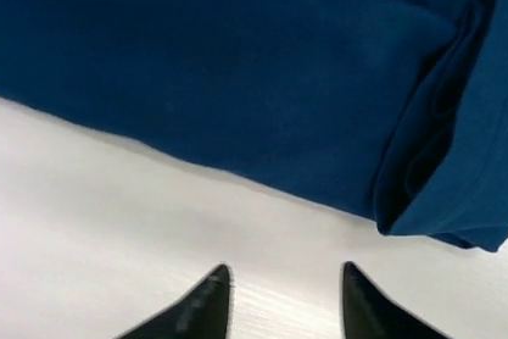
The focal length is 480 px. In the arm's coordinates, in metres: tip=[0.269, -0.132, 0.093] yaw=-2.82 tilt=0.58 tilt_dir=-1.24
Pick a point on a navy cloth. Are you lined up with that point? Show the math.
Navy cloth: at (397, 72)
Where the gripper would land: (284, 200)
Offset right in the picture ≈ 0.048 m
Offset up in the picture ≈ 0.060 m
Picture right, in the arm's axes = (cos(yaw), sin(yaw)) = (cos(-2.82), sin(-2.82)) = (-0.949, -0.316)
Picture up, in the arm's axes = (-sin(yaw), cos(yaw)) = (0.316, -0.949)
Move = offset right × picture right + offset up × picture up = 0.048 × (-0.949, -0.316) + 0.060 × (0.316, -0.949) = (-0.027, -0.072) m
Target = tip + move = (0.269, -0.132) + (-0.027, -0.072) = (0.242, -0.204) m
Distance to move = √((-0.027)² + (-0.072)²) = 0.077 m
Lined up (within 0.02 m)? 0.077 ≥ 0.02, so no
